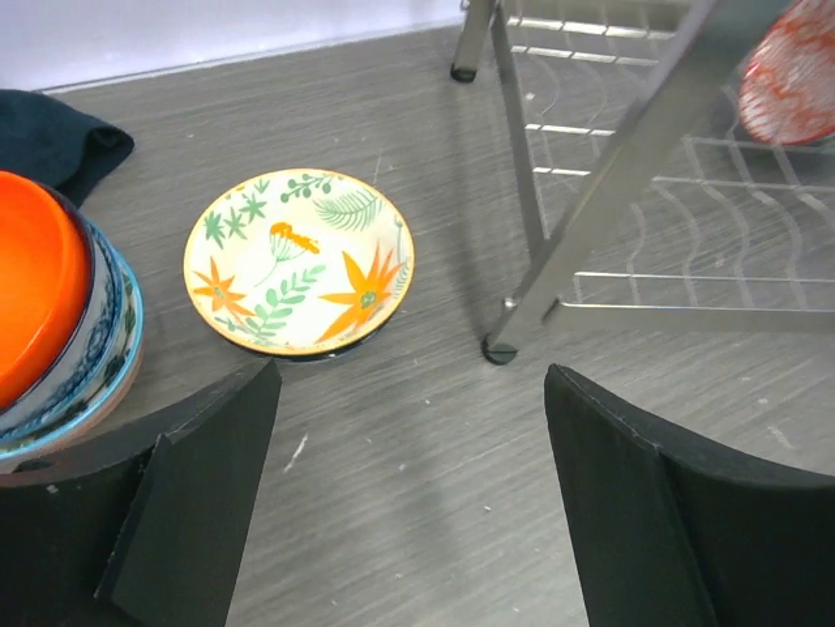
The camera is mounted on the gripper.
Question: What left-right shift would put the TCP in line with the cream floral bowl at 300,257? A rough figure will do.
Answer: left: 7 centimetres

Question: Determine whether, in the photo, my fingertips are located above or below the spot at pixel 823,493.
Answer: above

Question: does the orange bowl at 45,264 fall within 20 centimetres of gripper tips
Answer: yes

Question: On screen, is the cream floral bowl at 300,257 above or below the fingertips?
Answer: above

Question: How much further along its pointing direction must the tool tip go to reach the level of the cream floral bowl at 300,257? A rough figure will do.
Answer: 15 centimetres

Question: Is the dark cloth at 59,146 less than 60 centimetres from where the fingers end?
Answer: yes

